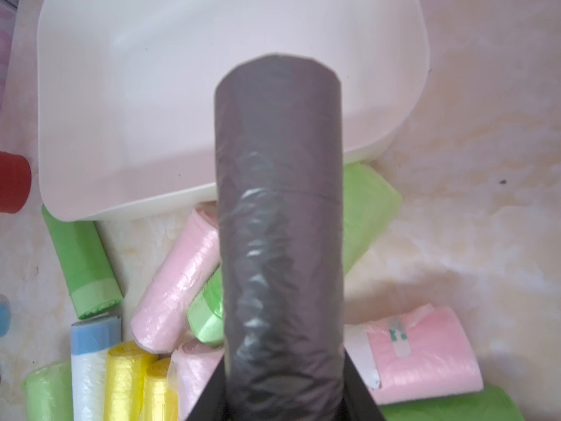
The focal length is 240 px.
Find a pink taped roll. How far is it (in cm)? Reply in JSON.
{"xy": [158, 323], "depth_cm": 23.5}
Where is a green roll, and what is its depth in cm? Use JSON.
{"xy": [90, 278], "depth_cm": 28.2}
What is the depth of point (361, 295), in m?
0.22
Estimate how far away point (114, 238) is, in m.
0.32
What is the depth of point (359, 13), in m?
0.23
